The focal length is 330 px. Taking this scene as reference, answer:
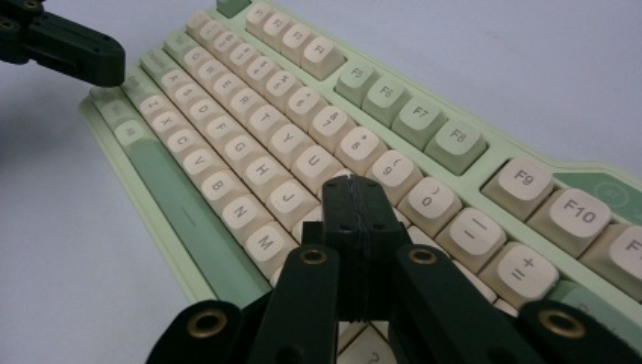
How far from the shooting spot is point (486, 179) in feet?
0.42

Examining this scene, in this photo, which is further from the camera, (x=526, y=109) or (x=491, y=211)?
(x=526, y=109)

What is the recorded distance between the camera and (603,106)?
0.555 feet

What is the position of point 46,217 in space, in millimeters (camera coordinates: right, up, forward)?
(-164, -21, 195)

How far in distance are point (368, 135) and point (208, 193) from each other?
0.247 ft

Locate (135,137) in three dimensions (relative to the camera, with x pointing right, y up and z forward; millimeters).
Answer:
(-100, 24, 176)

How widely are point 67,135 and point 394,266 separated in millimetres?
259

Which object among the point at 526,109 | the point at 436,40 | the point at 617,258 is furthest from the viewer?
the point at 436,40

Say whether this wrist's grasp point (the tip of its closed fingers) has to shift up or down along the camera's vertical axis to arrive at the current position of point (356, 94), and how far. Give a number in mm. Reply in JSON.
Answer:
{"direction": "up", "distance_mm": 48}

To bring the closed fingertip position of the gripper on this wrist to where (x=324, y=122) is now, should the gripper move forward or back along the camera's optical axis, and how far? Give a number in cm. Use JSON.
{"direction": "forward", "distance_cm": 3.9}

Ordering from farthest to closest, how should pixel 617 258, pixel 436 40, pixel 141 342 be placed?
pixel 436 40 > pixel 141 342 > pixel 617 258

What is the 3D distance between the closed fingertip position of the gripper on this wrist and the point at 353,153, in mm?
33

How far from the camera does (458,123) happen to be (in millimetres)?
132

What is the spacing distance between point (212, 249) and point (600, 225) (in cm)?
13.7

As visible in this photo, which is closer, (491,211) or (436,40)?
(491,211)

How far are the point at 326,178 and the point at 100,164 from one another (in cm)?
16.0

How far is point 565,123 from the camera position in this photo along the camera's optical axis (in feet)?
0.55

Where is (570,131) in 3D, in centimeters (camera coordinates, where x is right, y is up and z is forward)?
(12.6, 2.6, 16.5)

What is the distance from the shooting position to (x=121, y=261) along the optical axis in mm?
171

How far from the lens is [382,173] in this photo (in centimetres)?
13.2

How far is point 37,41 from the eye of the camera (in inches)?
6.36

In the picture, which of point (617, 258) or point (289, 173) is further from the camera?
point (289, 173)

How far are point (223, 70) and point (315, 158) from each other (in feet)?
0.29

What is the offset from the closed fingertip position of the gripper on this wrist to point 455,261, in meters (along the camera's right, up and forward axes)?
(0.039, -0.022, 0.003)

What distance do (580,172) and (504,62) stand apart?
10.1cm

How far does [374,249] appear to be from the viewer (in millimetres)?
73

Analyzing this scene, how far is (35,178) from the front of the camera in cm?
21.4
